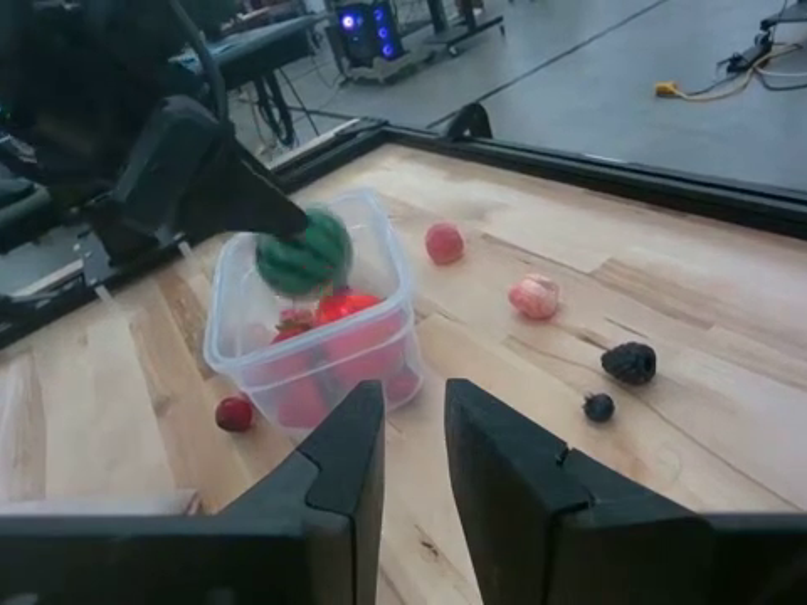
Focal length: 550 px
- Sliding the dark berry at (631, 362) straight sideways out of the frame, which way is the longer trip, right or left?
= left
- To make the dark berry bump the dark round fruit at (301, 261) by a sideways shove, should the shove go leftward or rightward, as the camera sees it?
= leftward
